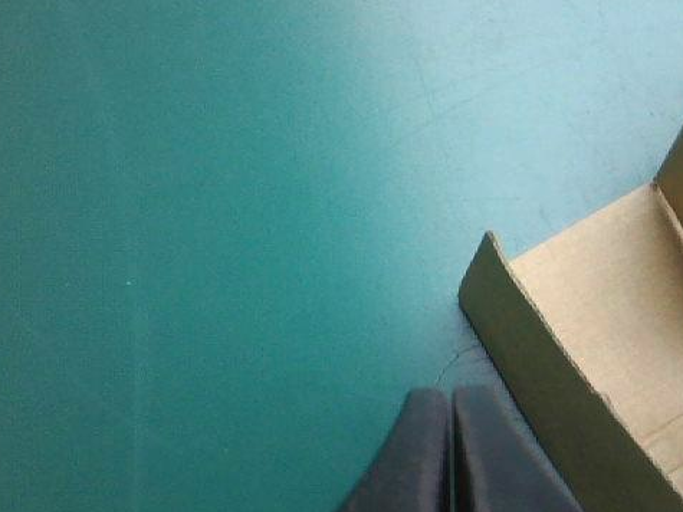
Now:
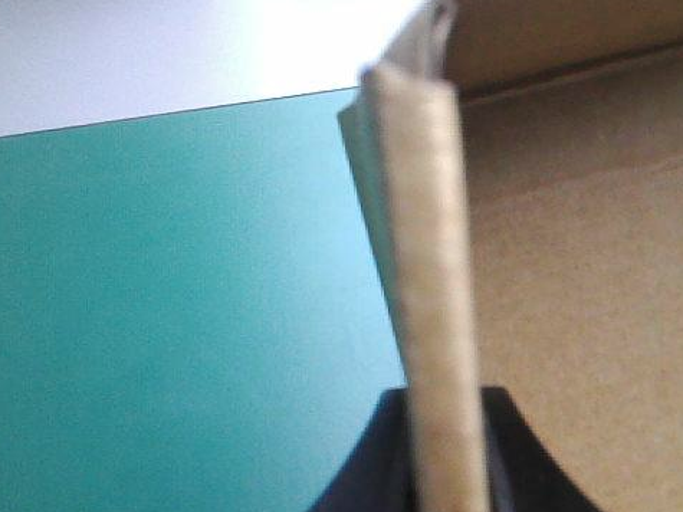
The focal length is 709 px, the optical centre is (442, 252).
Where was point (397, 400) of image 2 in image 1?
on the gripper
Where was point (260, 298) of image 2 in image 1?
out of view
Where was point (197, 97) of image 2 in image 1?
out of view
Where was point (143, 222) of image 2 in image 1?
out of view
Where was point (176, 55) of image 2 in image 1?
out of view
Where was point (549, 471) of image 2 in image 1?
on the gripper
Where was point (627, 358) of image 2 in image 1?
out of view
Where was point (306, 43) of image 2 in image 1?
out of view
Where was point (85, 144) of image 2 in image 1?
out of view
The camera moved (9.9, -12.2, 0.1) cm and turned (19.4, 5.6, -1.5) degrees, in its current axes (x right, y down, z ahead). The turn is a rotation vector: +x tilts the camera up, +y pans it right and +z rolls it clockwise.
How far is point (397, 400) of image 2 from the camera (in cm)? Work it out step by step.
Same point in image 1: it moves with the camera, so can't triangulate
Depth by eye ≈ 10.9 cm
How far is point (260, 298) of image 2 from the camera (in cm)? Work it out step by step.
Same point in image 1: out of view, so can't triangulate
Depth by eye ≈ 44.0 cm
